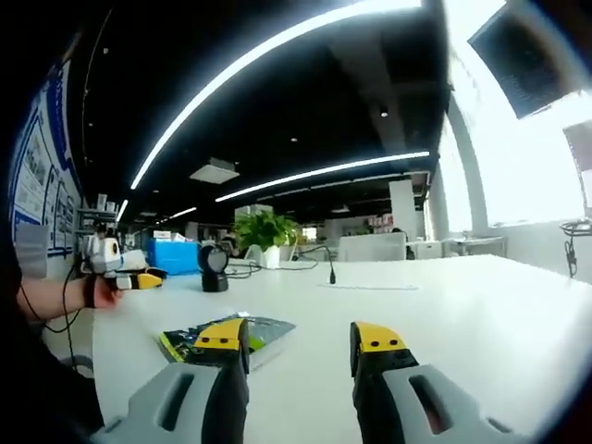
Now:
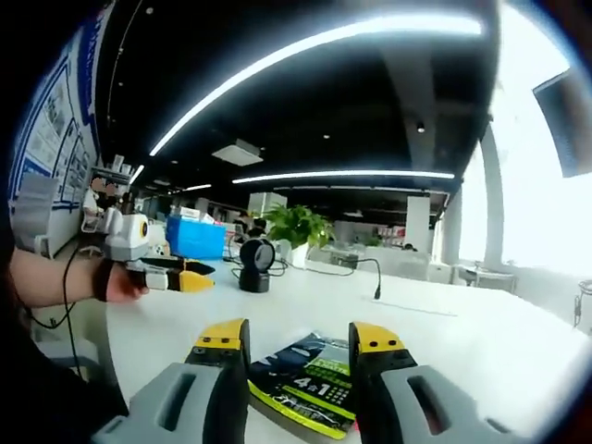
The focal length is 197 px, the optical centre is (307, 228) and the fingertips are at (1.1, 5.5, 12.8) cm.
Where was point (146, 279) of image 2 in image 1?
[117, 283]
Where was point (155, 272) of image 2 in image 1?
[122, 276]
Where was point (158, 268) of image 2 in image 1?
[125, 274]
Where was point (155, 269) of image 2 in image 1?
[123, 275]
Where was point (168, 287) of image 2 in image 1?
[132, 287]
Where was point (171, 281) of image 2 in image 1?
[133, 282]
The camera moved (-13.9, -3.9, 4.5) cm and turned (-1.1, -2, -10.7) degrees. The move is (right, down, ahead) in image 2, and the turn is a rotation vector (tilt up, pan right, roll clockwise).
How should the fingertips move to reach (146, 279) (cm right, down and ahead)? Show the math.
In image 1: (117, 283)
Lens distortion: too large to triangulate
Depth ≈ 19.2 cm
Right of the camera ≈ -21.7 cm
Down from the camera ≈ 7.0 cm
Offset = (right, down, depth) - fingertips = (-21.7, 7.0, 19.2) - (1.1, 5.5, 12.8) = (-22.8, 1.5, 6.4) cm
Between the fingers? no
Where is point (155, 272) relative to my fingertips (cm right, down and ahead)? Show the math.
In image 1: (122, 276)
Lens distortion: too large to triangulate
Depth ≈ 20.3 cm
Right of the camera ≈ -20.6 cm
Down from the camera ≈ 6.0 cm
Offset = (right, down, depth) - fingertips = (-20.6, 6.0, 20.3) - (1.1, 5.5, 12.8) = (-21.7, 0.5, 7.5) cm
Between the fingers? no
